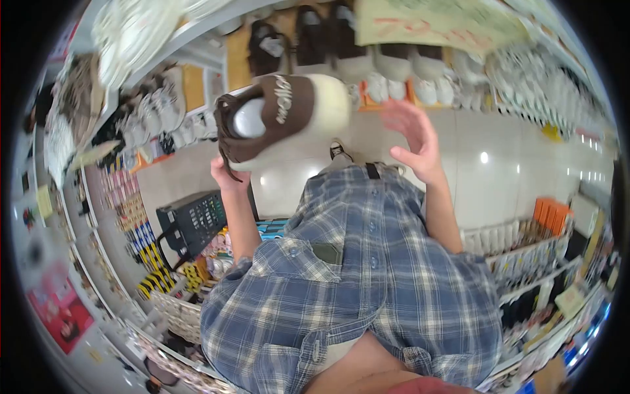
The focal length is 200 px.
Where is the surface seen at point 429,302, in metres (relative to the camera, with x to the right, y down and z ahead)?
(0.128, 0.114, 0.188)

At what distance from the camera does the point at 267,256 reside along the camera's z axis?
0.880ft

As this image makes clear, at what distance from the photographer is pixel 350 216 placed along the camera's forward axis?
1.005 feet

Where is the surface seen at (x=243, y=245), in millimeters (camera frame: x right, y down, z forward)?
(-164, 88, 406)

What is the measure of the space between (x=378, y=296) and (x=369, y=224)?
0.132 metres

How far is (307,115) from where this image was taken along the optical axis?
186mm

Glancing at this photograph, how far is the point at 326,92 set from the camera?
18.4 centimetres

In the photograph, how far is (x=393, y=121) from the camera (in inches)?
12.19

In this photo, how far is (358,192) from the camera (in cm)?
35.8

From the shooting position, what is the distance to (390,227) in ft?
1.028

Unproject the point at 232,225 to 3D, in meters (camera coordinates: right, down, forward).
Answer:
(-0.185, 0.045, 0.400)

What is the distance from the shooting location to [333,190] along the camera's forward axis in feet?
1.391

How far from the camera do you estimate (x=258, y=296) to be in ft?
0.724

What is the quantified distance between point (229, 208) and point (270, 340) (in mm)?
286
